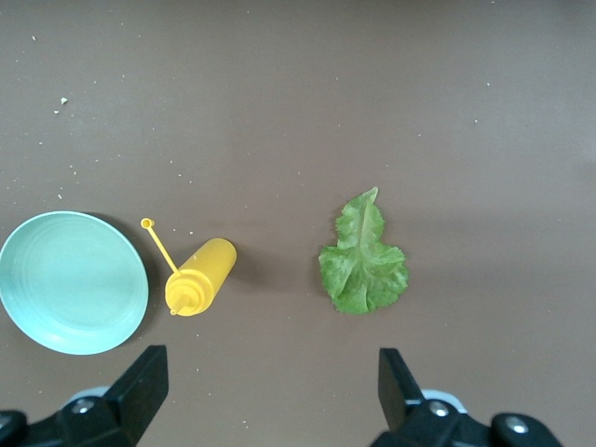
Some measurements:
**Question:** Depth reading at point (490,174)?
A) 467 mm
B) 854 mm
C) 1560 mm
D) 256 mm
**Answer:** A

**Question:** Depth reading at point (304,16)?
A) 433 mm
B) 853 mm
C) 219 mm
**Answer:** A

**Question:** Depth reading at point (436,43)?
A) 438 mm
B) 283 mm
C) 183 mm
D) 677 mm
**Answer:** A

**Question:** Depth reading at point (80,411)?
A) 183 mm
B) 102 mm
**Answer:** B

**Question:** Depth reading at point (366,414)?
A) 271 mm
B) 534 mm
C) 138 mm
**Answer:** B

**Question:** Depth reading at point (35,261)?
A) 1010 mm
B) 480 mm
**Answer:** B

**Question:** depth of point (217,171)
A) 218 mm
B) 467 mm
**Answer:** B

